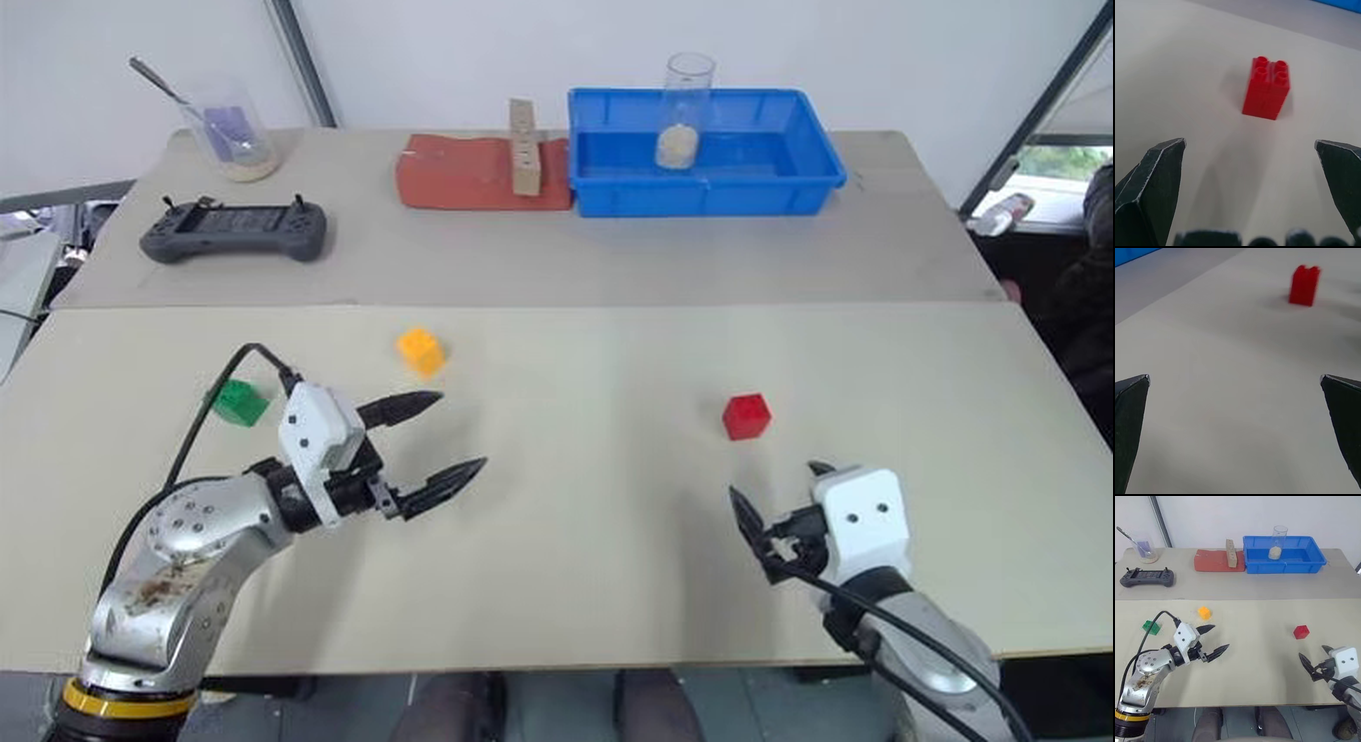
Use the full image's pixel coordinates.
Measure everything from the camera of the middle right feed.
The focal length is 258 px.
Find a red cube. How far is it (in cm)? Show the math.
Location: (1303, 284)
Edges: (1301, 305), (1307, 266)
Apparent size = √((1307 - 1301)² + (305 - 266)²) = 39 px
Physical size ≈ 4.7 cm
Distance = focal length · physical size / apparent size = 258 · 4.7 / 39 = 31.1 cm
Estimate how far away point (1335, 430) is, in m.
0.09
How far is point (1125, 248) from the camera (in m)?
0.48
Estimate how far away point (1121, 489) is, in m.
0.07
